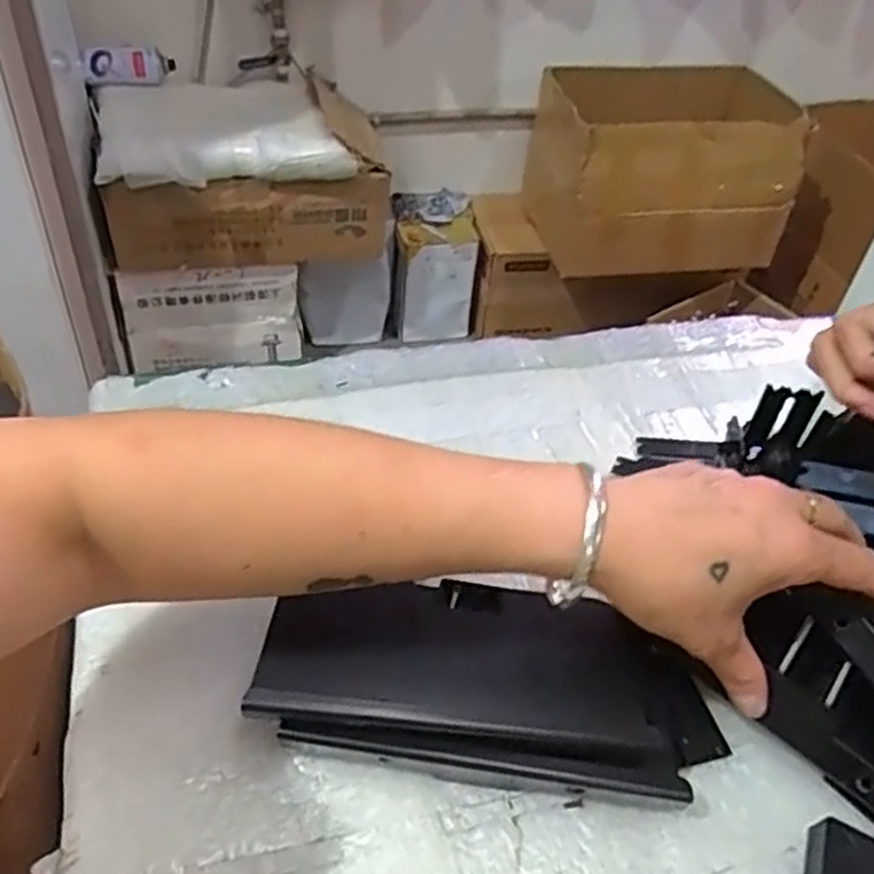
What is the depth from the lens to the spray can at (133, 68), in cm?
148.2
